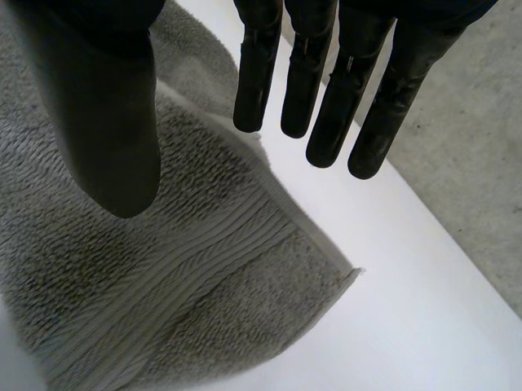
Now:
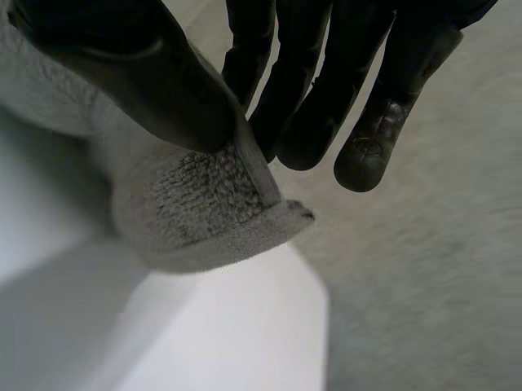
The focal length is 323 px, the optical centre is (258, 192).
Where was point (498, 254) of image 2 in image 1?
out of view
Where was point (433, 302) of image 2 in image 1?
out of view
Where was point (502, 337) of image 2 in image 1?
out of view
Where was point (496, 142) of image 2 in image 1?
out of view
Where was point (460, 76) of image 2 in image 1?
out of view
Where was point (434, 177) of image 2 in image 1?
out of view
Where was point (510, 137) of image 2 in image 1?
out of view
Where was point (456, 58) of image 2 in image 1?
out of view
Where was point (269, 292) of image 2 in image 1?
[490, 370]
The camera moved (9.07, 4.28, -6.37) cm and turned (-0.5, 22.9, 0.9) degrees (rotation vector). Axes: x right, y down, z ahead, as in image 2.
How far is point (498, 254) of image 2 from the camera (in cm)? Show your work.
Match in image 1: out of view, so can't triangulate
Depth: about 62.3 cm
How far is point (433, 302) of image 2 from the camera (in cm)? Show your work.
Match in image 1: out of view, so can't triangulate
Depth: about 67.8 cm
